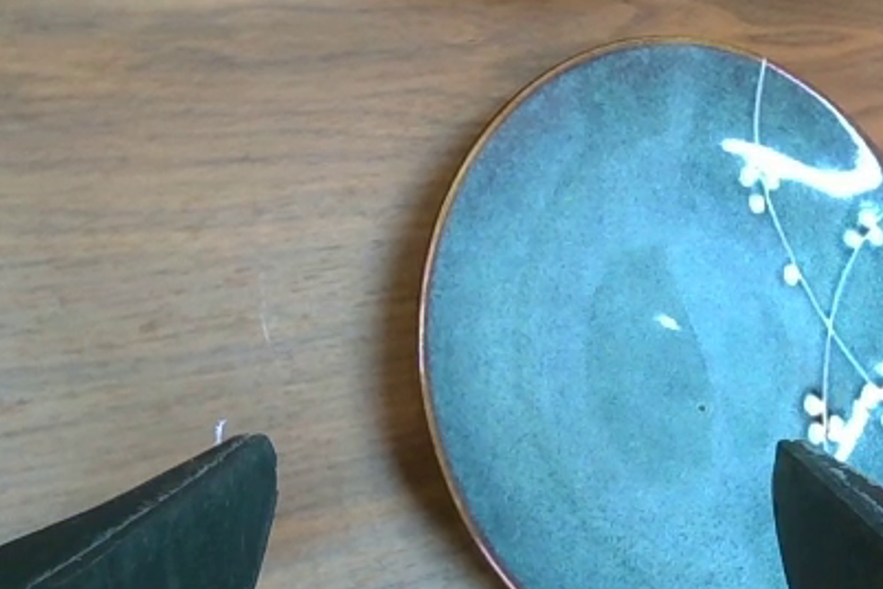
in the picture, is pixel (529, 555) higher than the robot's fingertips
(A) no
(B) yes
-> A
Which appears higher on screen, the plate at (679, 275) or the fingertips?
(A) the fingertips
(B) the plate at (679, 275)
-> B
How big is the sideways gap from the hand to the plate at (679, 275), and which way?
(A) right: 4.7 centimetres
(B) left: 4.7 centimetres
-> A
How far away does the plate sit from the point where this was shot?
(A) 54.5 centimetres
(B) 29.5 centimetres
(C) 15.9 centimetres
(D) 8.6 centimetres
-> B
